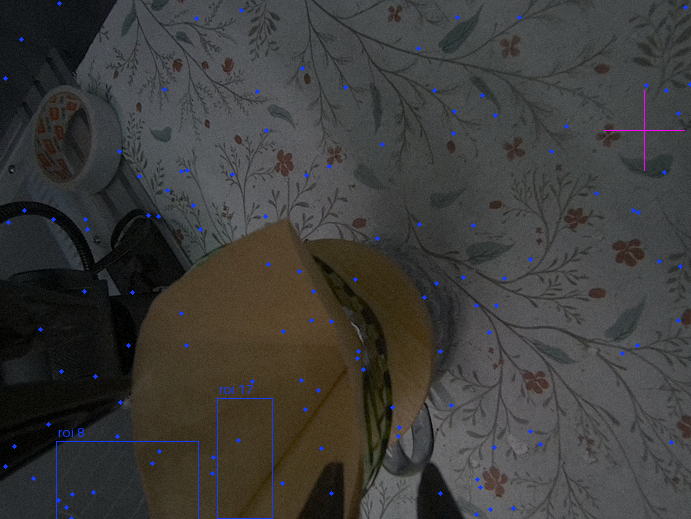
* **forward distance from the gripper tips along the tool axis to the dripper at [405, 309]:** 76 mm
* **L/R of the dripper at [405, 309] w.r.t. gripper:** right
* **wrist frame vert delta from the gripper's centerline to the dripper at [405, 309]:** 3 mm up
